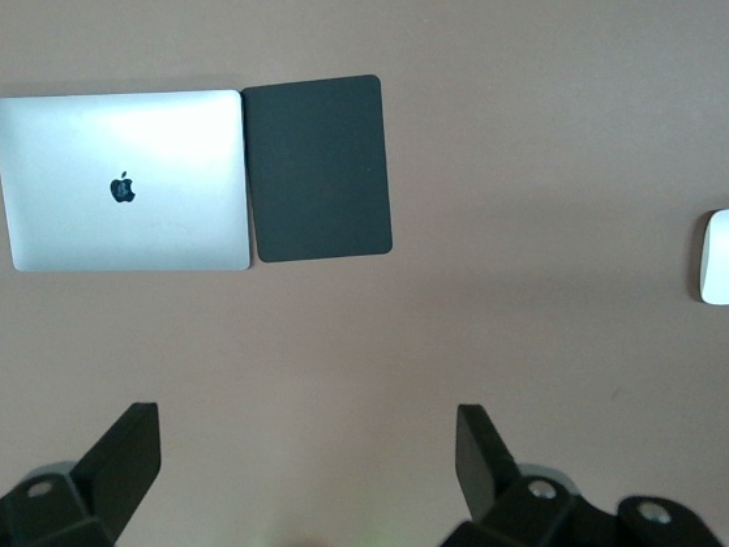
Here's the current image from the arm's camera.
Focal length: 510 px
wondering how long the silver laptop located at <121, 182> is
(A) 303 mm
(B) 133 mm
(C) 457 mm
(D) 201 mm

(A) 303 mm

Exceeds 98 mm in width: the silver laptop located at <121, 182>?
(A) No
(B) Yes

(B) Yes

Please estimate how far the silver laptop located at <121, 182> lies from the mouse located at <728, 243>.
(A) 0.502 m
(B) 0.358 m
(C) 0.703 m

(C) 0.703 m

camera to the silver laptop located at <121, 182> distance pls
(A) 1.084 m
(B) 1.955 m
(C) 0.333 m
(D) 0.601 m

(D) 0.601 m

